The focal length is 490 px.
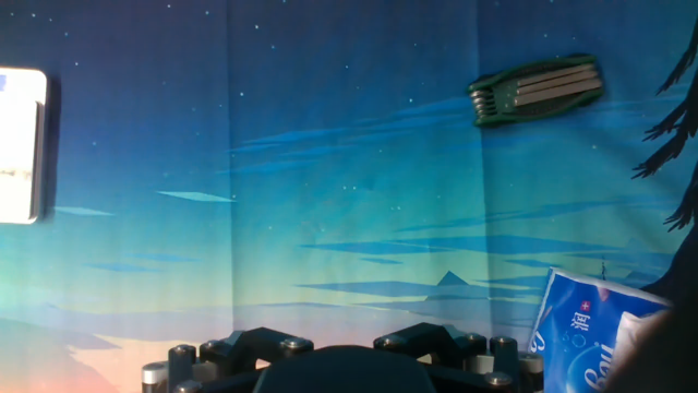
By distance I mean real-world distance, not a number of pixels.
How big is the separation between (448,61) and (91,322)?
37.2 cm

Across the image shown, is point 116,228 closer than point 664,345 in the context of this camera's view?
No

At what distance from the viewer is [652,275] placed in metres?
0.420

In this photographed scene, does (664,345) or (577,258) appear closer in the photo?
(664,345)

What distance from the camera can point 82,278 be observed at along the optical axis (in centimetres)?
41.4

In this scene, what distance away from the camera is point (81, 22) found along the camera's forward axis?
0.416 m

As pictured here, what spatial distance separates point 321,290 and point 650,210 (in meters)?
0.288

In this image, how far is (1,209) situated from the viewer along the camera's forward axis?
0.401m

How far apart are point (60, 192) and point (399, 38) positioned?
31.3 cm

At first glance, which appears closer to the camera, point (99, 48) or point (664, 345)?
point (664, 345)

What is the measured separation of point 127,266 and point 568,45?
417 millimetres

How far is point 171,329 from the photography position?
1.359 feet

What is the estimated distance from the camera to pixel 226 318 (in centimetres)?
41.5

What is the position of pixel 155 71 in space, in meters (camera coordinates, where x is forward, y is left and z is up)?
(0.416, 0.166, 0.101)

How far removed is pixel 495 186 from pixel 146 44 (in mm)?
318

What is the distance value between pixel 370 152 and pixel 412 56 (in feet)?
0.293

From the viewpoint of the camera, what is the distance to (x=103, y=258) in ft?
1.358

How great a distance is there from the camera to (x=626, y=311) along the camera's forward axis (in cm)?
37.6

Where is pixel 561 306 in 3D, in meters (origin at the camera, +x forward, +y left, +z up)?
(0.385, -0.163, -0.089)

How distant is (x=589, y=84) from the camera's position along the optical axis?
1.327 feet

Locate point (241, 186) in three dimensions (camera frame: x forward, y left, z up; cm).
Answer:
(41.7, 9.4, 0.5)
